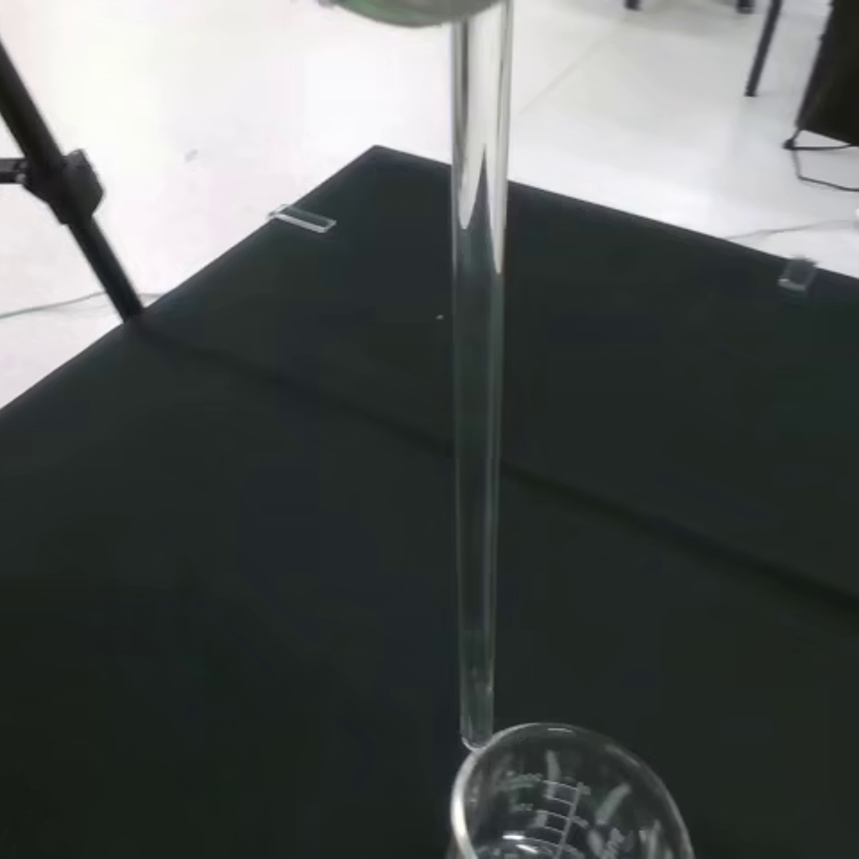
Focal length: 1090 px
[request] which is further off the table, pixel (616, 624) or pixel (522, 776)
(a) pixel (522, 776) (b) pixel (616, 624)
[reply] (a)
